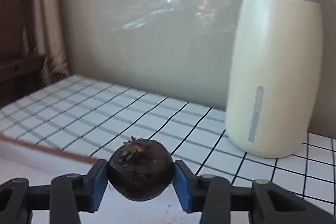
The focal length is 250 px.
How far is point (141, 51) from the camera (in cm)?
55.5
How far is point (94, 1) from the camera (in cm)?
57.9
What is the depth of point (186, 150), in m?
0.35
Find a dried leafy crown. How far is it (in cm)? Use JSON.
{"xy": [135, 150], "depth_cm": 14.0}
